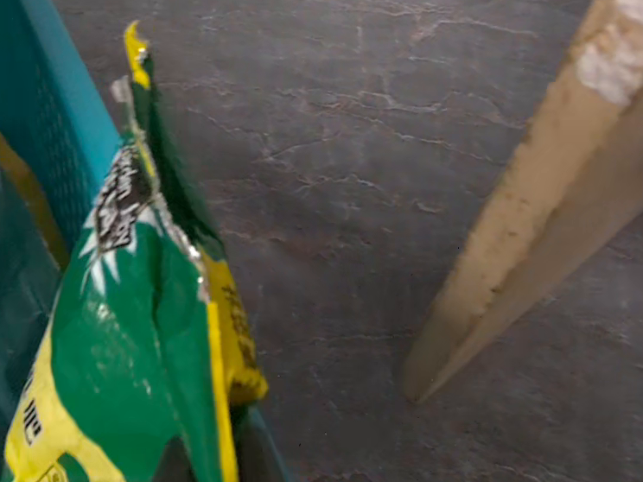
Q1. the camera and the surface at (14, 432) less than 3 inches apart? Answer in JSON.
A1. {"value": false}

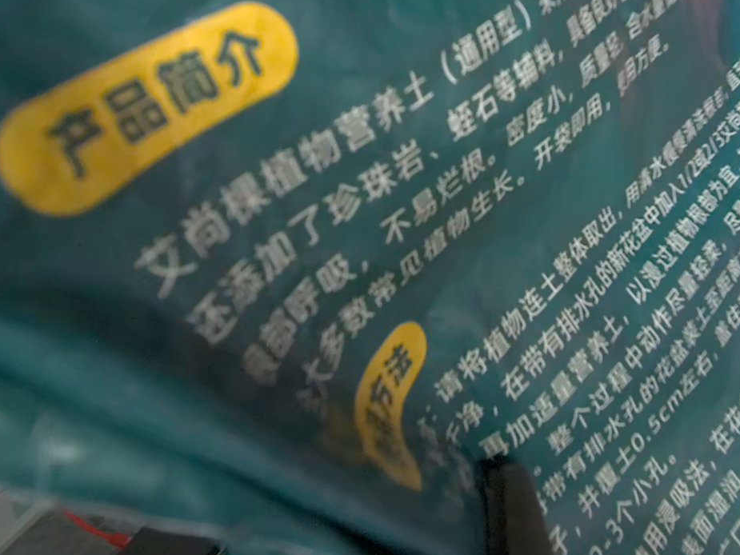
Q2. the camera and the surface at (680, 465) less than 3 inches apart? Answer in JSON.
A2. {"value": false}

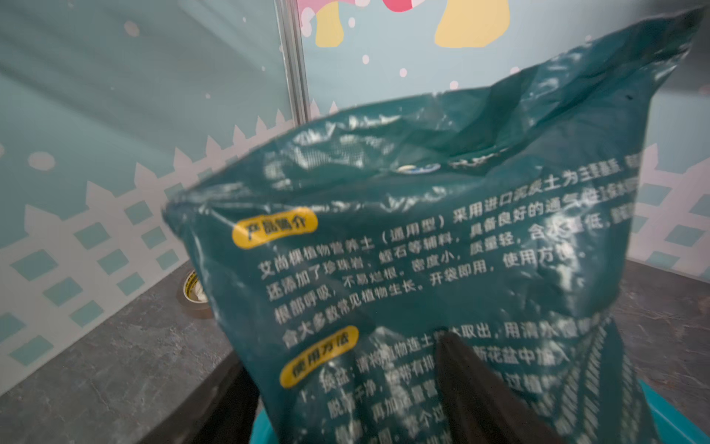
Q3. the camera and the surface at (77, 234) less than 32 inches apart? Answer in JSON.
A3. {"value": true}

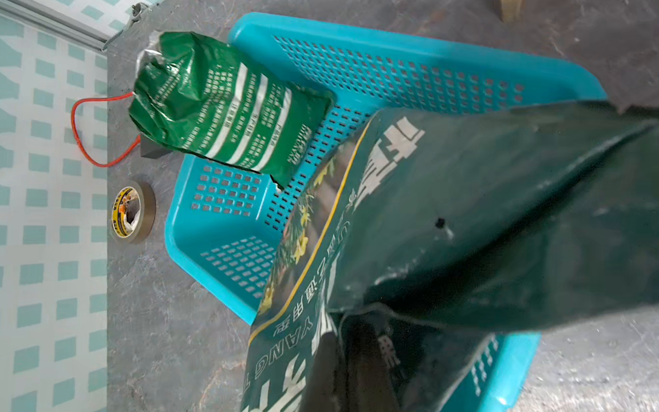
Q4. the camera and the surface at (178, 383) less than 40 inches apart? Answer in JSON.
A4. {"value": true}

